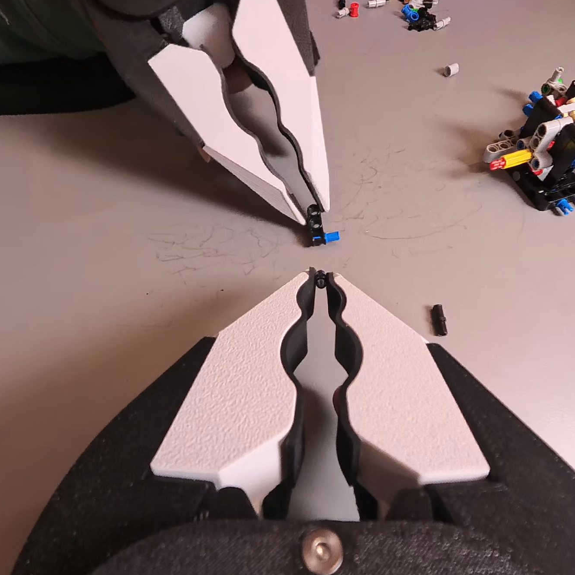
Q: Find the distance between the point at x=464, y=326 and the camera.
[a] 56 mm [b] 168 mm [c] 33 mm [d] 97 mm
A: [b] 168 mm
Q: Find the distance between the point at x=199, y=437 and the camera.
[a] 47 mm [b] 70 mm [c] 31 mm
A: [b] 70 mm
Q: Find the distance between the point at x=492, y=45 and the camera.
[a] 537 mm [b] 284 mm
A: [b] 284 mm
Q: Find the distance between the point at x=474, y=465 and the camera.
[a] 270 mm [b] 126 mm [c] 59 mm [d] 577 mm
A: [c] 59 mm
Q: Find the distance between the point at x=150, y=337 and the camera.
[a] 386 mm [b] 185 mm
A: [b] 185 mm
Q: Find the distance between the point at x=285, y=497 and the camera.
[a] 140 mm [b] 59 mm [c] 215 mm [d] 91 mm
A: [a] 140 mm
